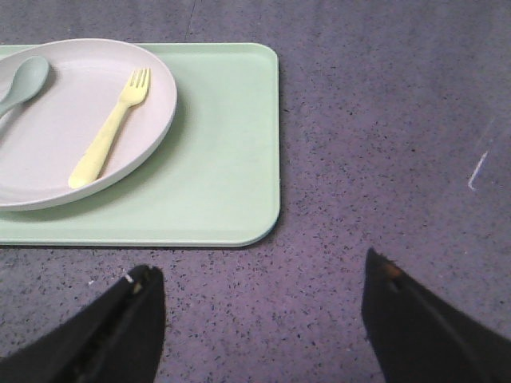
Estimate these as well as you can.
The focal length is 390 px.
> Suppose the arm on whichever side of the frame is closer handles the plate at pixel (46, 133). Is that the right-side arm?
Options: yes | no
no
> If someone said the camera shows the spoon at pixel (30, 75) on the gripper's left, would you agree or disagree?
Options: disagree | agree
agree
